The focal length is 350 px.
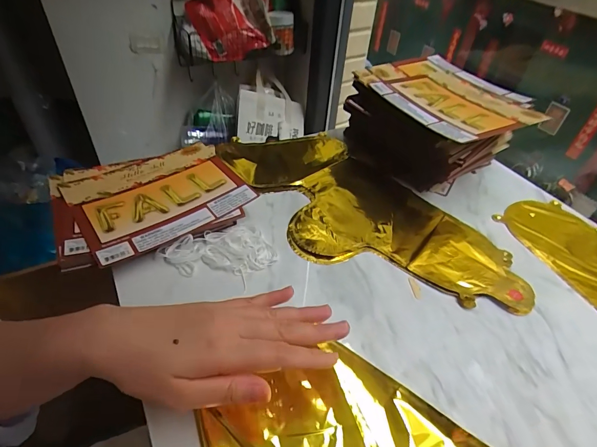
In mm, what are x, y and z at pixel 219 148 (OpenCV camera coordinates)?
(-120, -114, 540)

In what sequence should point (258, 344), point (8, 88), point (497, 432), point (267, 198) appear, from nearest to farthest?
point (258, 344), point (497, 432), point (267, 198), point (8, 88)

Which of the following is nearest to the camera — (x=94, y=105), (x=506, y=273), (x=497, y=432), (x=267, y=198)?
(x=497, y=432)

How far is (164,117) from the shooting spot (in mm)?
1076

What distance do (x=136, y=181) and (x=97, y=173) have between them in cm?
5.8

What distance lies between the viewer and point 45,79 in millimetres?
892

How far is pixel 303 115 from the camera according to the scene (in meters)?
1.06

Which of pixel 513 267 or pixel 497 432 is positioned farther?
pixel 513 267

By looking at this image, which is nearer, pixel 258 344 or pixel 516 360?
pixel 258 344

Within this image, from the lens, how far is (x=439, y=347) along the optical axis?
0.34 metres

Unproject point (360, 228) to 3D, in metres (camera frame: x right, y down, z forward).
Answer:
(0.080, 0.007, 0.454)

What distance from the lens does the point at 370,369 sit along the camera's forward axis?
0.32 m

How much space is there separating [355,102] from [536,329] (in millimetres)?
385

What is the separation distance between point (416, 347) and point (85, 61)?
1114 mm

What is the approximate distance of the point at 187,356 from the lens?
0.791 ft

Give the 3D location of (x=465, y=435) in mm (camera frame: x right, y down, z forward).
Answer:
(134, 171, 285)

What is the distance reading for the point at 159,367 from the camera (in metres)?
0.24

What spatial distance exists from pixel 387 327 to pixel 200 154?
0.34 meters

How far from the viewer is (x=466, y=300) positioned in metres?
0.38

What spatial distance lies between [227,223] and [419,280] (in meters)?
0.23

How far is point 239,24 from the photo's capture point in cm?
85.3

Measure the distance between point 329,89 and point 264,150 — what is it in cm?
52.7

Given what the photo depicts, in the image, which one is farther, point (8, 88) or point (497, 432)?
point (8, 88)
